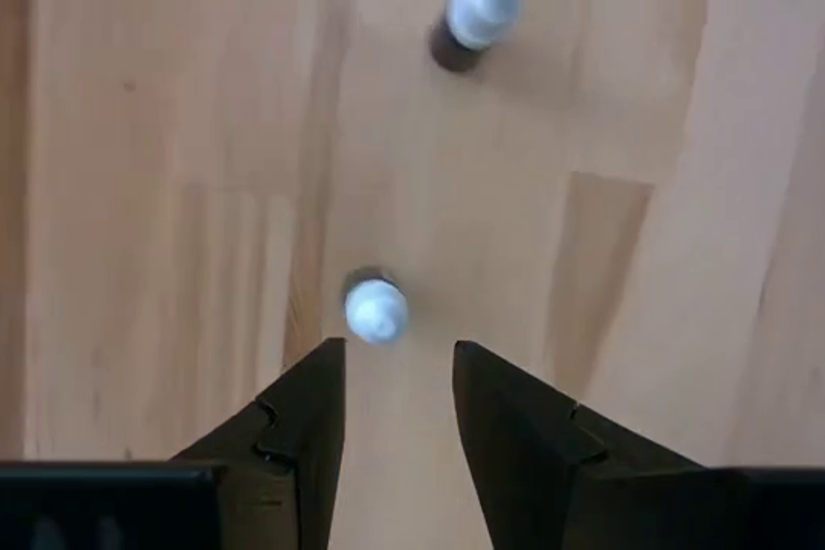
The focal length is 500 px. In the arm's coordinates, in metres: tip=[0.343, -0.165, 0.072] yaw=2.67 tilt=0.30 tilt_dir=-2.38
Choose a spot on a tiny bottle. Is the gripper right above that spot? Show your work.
Tiny bottle: pixel (462, 31)
Going straight down, the gripper lands at: (390, 342)
Error right in the image ≈ 0.021 m
Error up in the image ≈ 0.085 m
Image right, in the arm's axes = (cos(yaw), sin(yaw)) = (cos(2.67), sin(2.67)) = (-0.891, 0.454)
Image up, in the arm's axes = (-sin(yaw), cos(yaw)) = (-0.454, -0.891)
Move = error right * image right + error up * image up = 0.021 * (-0.891, 0.454) + 0.085 * (-0.454, -0.891) = (-0.057, -0.066) m
New position = tip + move = (0.343, -0.165) + (-0.057, -0.066) = (0.286, -0.231) m
Distance to move = sqrt((-0.057)^2 + (-0.066)^2) = 0.087 m
Lined up (within 0.02 m)? 0.087 >= 0.02, so no
